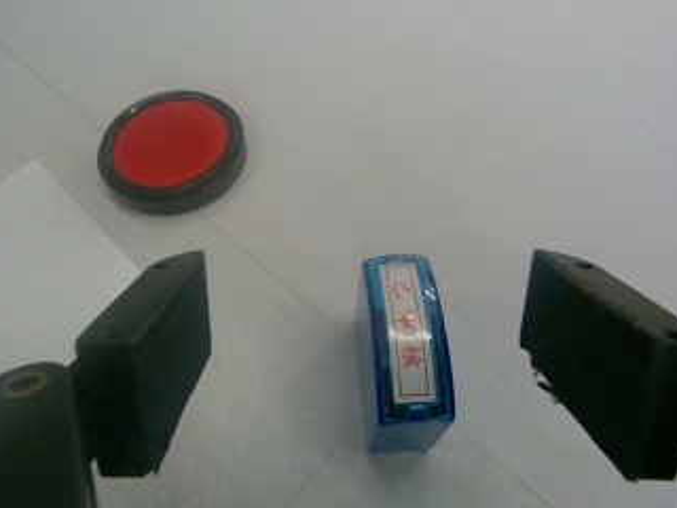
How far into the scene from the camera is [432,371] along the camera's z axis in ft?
0.378

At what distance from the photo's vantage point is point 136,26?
0.279 meters

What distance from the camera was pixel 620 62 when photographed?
25.0 centimetres

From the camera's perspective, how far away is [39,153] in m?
0.230

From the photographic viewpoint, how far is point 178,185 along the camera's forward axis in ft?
0.658

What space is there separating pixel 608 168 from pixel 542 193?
0.036m

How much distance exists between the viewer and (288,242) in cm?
20.0

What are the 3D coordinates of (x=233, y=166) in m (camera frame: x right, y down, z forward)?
(-0.048, -0.040, 0.209)

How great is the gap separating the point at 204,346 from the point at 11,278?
15.1 cm

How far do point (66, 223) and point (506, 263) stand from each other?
0.197 m

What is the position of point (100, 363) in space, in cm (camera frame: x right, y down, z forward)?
(-3.5, 1.6, 6.5)

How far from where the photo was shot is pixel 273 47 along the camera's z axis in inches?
10.45

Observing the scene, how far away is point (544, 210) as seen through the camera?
20.5 centimetres

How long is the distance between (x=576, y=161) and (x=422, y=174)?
7.3cm

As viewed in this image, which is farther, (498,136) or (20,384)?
(498,136)

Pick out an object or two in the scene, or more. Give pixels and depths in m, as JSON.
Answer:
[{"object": "small blue stamp", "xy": [407, 356], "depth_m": 0.116}]

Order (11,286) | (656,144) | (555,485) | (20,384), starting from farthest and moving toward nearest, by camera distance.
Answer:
1. (656,144)
2. (11,286)
3. (555,485)
4. (20,384)
